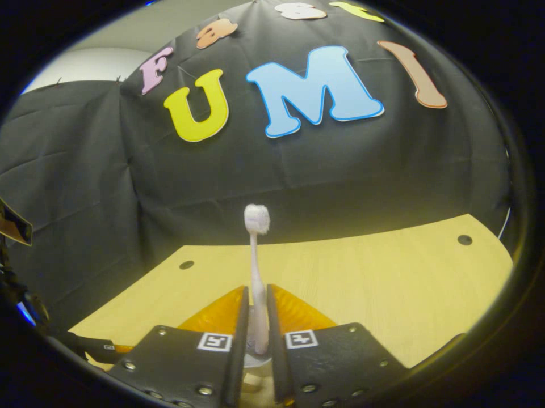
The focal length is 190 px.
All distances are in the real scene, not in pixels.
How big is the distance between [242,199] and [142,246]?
648 mm

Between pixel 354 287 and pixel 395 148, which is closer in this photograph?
pixel 354 287

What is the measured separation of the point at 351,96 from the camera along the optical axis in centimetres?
36.8

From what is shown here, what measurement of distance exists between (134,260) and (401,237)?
111.8 cm

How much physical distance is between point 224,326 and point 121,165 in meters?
1.046

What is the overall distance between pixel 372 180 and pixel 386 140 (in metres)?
0.134

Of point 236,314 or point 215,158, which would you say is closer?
point 236,314

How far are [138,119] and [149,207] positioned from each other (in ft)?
1.847

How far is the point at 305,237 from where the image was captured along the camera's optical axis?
606mm

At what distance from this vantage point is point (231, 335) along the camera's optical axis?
0.061 metres

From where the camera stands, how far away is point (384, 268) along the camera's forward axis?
0.335 metres

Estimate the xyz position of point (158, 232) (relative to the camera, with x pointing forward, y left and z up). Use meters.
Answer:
(0.839, 0.610, -0.174)

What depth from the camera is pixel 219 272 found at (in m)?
0.458

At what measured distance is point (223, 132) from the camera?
580 mm

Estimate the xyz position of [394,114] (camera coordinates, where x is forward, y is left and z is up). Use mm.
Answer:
(340, -326, 267)

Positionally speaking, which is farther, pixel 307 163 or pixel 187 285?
pixel 307 163

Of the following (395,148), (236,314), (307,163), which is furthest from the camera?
(307,163)

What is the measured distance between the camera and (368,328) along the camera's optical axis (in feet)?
0.644

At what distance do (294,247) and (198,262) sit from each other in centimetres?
31.5

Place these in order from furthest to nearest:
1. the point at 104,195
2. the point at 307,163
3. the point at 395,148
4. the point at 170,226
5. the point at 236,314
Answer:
1. the point at 170,226
2. the point at 104,195
3. the point at 307,163
4. the point at 395,148
5. the point at 236,314

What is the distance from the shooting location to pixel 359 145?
1.403ft

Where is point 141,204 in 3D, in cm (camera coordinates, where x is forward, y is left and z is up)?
(81.4, 70.9, 0.0)

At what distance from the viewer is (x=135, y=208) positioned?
0.771 meters
